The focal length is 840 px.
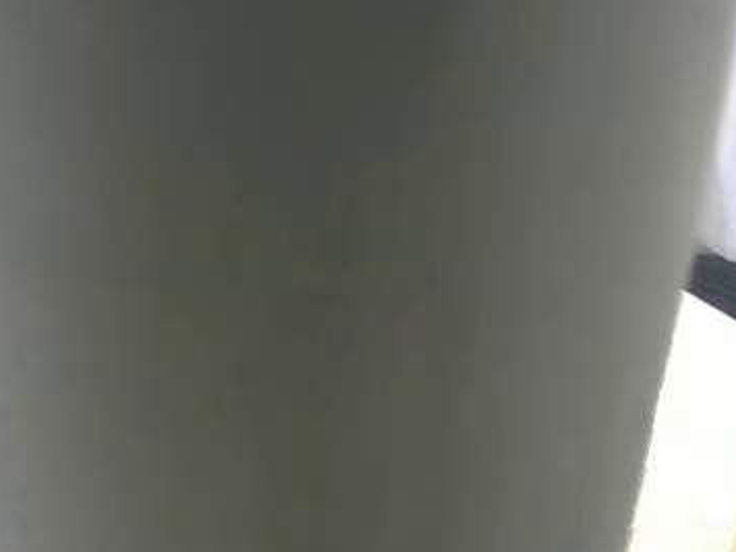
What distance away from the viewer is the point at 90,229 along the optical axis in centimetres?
4.6

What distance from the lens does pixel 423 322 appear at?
1.85 inches

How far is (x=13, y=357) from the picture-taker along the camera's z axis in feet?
0.164

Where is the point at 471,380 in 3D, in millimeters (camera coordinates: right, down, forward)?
(6, 6, 49)

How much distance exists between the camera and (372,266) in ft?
0.150

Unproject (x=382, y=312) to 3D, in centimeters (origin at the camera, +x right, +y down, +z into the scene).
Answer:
(0.1, 0.2, 4.7)

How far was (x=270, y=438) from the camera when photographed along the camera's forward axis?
49mm

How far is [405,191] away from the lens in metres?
0.045

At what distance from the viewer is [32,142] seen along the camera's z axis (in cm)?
4.5

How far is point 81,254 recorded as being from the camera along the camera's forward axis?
47mm

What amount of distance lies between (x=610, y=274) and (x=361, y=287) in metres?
0.016

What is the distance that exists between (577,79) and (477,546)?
0.029 meters

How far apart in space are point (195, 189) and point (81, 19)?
22 millimetres

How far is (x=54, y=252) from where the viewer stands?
47 millimetres

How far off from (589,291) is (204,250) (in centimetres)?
2.3

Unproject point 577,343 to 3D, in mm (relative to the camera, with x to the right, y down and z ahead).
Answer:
(13, 4, 51)
